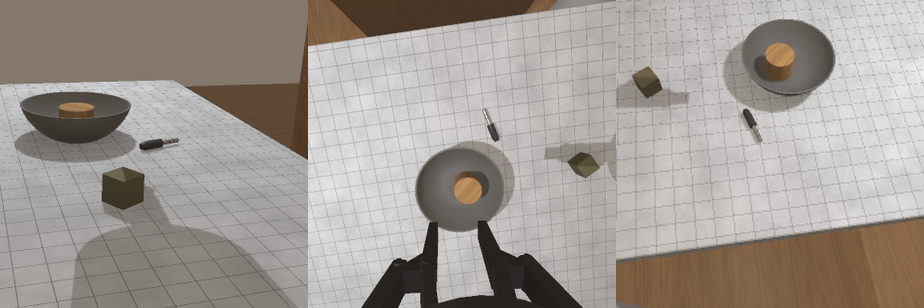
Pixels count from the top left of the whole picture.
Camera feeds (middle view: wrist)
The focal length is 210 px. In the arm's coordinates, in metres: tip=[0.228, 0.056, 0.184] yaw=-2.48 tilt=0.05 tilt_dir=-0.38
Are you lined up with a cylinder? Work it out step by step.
Cylinder: pixel (467, 188)
Where the gripper would land: (452, 161)
Offset right in the picture ≈ 0.025 m
Offset up in the picture ≈ -0.038 m
Picture right, in the arm's axes = (cos(yaw), sin(yaw)) = (cos(-2.48), sin(-2.48)) = (-0.789, -0.614)
Picture up, in the arm's axes = (-sin(yaw), cos(yaw)) = (0.614, -0.789)
Move = offset right × picture right + offset up × picture up = 0.025 × (-0.789, -0.614) + (-0.038) × (0.614, -0.789) = (-0.043, 0.015) m
Target = tip + move = (0.228, 0.056) + (-0.043, 0.015) = (0.185, 0.071) m
Length of the move = √((-0.043)² + 0.015²) = 0.046 m
Lined up (within 0.02 m)? 0.046 ≥ 0.02, so no
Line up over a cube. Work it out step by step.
Cube: pixel (583, 164)
Where the gripper would land: (452, 161)
Offset right in the picture ≈ 0.235 m
Offset up in the picture ≈ -0.004 m
Picture right, in the arm's axes = (cos(yaw), sin(yaw)) = (cos(-2.48), sin(-2.48)) = (-0.789, -0.614)
Picture up, in the arm's axes = (-sin(yaw), cos(yaw)) = (0.614, -0.789)
Move = offset right × picture right + offset up × picture up = 0.235 × (-0.789, -0.614) + (-0.004) × (0.614, -0.789) = (-0.188, -0.141) m
Target = tip + move = (0.228, 0.056) + (-0.188, -0.141) = (0.040, -0.085) m
Length of the move = √((-0.188)² + (-0.141)²) = 0.235 m
Lined up before moving (within 0.02 m)? 0.235 ≥ 0.02, so no
